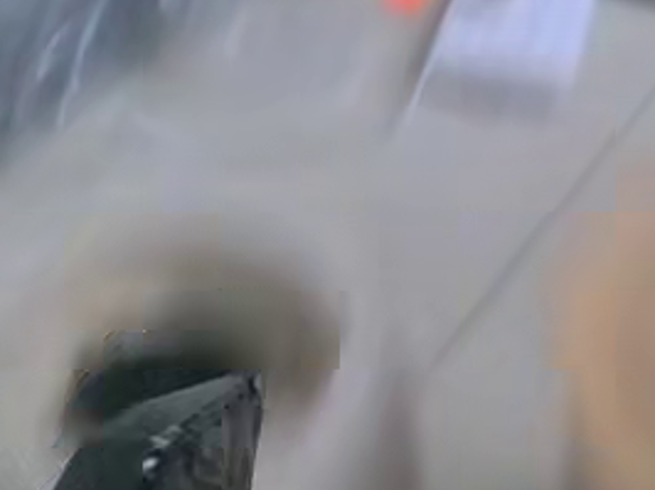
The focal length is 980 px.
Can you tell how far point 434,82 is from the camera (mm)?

That's 550 mm.

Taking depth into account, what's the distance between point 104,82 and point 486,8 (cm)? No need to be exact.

Around 22 cm.

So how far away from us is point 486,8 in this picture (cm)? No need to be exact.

I'd estimate 58 cm.

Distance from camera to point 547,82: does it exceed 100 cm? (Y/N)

N

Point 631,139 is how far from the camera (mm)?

518 mm from the camera.

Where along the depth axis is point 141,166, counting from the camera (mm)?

About 488 mm.

